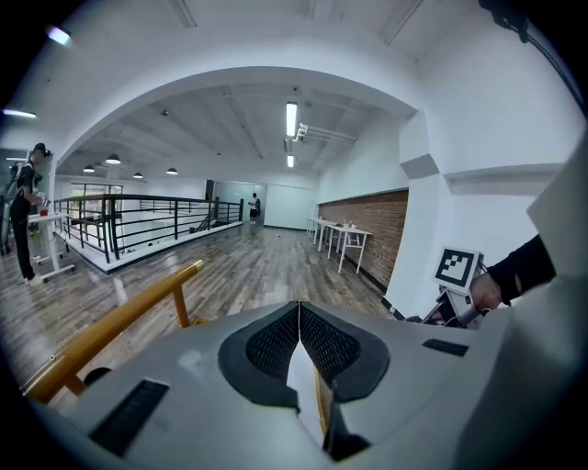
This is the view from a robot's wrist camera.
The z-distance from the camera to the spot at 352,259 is 2.80 metres.
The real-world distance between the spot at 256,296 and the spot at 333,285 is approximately 1.03 metres.
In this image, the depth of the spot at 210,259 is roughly 2.10 metres.
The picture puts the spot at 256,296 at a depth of 1.40 metres.
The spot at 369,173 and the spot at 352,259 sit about 1.73 metres from each other.
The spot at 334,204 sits 4.27 metres from the camera.
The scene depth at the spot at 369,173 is 2.17 metres.
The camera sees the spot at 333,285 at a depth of 1.82 metres.
